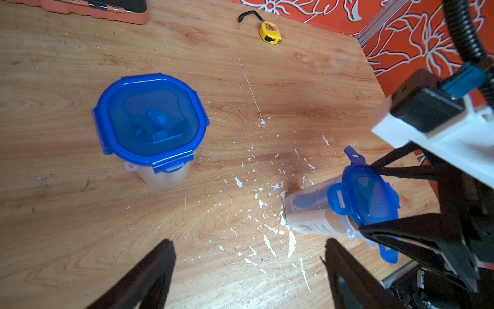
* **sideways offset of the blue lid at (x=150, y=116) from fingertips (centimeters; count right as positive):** -8.7
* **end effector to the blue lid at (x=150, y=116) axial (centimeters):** 8.4
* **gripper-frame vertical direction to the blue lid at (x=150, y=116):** up
